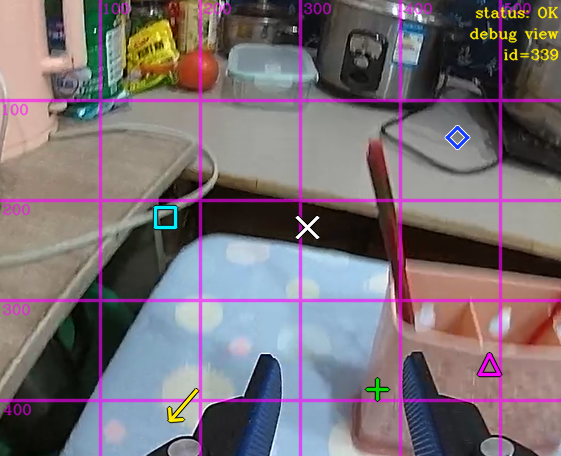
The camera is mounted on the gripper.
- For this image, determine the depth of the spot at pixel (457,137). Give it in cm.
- 71.8 centimeters, roughly.
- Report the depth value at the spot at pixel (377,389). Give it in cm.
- Maybe 26.9 centimeters.
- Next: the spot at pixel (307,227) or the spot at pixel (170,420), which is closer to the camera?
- The spot at pixel (170,420) is in front.
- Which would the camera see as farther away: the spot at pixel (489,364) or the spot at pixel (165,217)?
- My answer is the spot at pixel (165,217).
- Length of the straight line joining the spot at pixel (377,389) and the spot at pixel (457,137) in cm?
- That's roughly 57.4 centimeters.
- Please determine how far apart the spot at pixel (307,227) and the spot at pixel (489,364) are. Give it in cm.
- Just about 39.7 centimeters.
